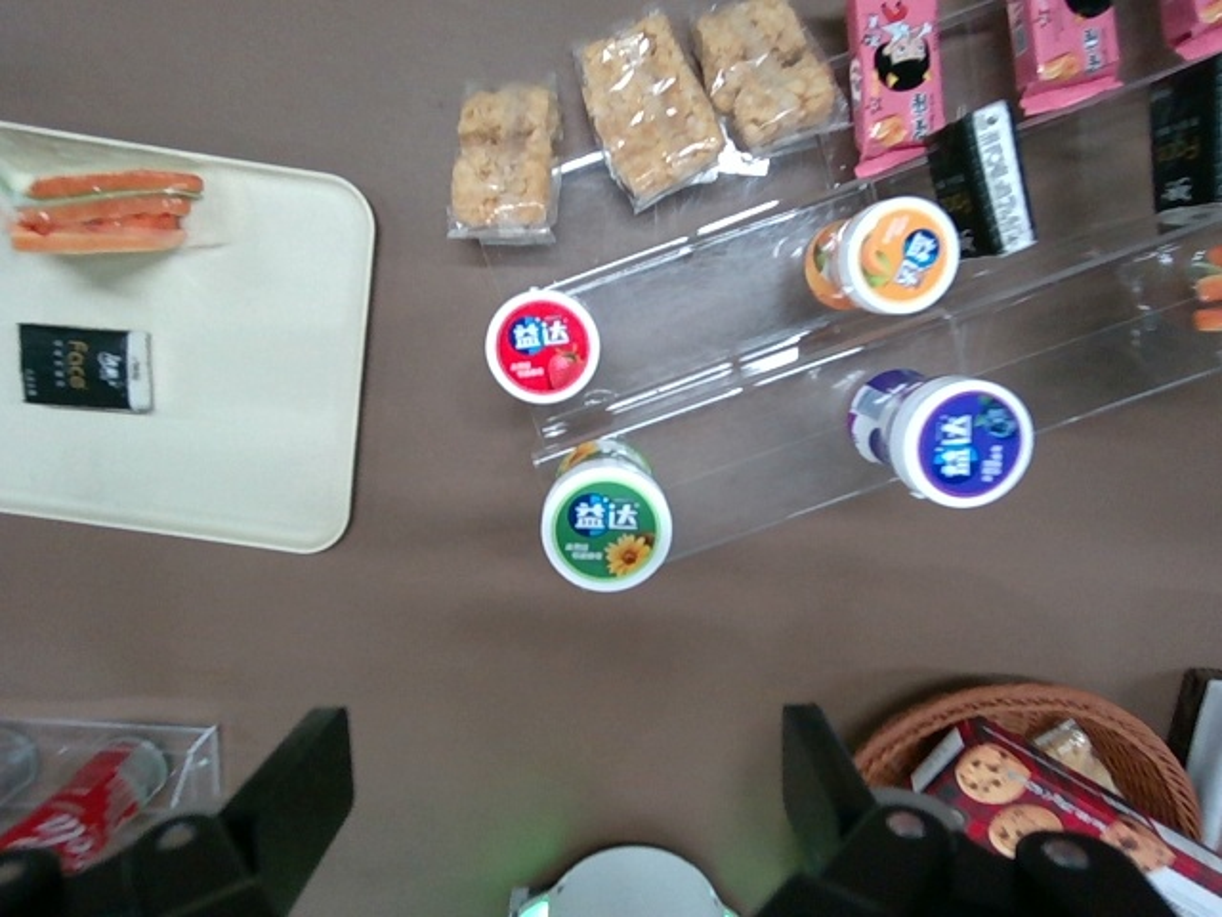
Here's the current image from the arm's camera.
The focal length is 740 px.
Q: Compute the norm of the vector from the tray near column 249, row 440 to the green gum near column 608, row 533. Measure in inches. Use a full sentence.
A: The distance separating the tray near column 249, row 440 and the green gum near column 608, row 533 is roughly 13.6 in.
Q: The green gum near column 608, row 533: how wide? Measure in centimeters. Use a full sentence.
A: The green gum near column 608, row 533 is roughly 5.7 cm across.
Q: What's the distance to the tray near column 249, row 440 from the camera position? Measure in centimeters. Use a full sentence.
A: In camera coordinates, the tray near column 249, row 440 has a depth of 52.8 cm.
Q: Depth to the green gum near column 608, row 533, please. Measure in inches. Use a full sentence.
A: From where the picture was taken, the green gum near column 608, row 533 is about 12.1 in away.
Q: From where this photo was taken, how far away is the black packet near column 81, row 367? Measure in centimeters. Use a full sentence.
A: Relative to the camera, the black packet near column 81, row 367 sits at a depth of 48.8 cm.
